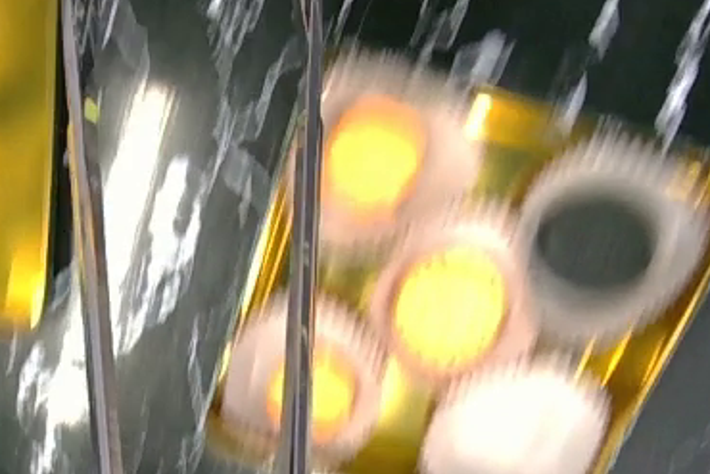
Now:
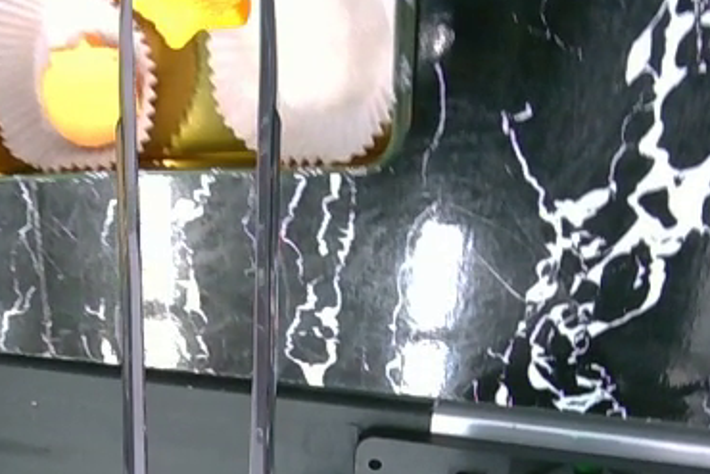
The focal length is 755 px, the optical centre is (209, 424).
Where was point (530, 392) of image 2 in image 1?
out of view
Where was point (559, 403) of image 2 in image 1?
out of view
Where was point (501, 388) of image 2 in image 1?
out of view
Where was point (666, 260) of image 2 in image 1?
out of view
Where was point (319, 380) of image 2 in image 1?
out of view
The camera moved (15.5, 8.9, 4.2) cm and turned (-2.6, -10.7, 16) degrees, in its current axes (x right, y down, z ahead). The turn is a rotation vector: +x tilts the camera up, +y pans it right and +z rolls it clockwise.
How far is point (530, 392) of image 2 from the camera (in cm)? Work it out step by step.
In image 1: out of view, so can't triangulate
Depth by eye ≈ 33.0 cm
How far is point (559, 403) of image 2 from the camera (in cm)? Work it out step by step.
In image 1: out of view, so can't triangulate
Depth by eye ≈ 32.8 cm
